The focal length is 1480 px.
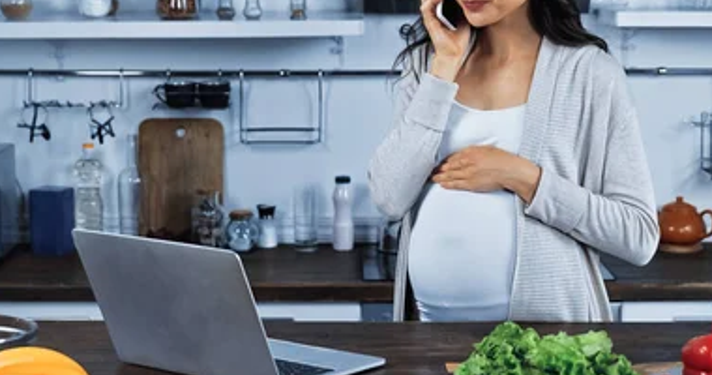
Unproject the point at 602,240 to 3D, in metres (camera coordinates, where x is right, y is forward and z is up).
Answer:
(0.42, 2.54, -0.09)

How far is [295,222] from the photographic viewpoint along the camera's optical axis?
173 inches

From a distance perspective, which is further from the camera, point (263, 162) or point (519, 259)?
point (263, 162)

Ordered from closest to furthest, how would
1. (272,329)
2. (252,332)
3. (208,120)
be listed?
(252,332)
(272,329)
(208,120)

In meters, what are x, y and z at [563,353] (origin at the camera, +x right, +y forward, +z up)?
(0.25, 1.79, -0.20)

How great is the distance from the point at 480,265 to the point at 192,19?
1.70m

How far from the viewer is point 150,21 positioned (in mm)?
3998

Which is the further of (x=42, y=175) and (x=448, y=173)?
(x=42, y=175)

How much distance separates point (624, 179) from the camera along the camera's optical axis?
2.55 meters

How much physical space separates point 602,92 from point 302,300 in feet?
4.49

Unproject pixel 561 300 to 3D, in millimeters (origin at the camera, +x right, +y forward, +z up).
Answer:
(359, 2593, -199)

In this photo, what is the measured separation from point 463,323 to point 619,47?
2039 mm

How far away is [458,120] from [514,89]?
13 cm

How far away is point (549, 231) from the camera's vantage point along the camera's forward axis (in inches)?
102

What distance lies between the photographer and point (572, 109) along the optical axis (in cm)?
261

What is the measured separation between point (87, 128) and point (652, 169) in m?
1.68

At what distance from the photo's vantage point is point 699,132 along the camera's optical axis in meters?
4.37

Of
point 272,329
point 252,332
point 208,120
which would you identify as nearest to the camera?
point 252,332

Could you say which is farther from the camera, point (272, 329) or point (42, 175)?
point (42, 175)

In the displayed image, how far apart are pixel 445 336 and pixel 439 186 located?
34 cm

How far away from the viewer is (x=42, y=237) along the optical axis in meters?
4.20

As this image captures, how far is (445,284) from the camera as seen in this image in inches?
104

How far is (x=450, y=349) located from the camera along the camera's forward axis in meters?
2.31
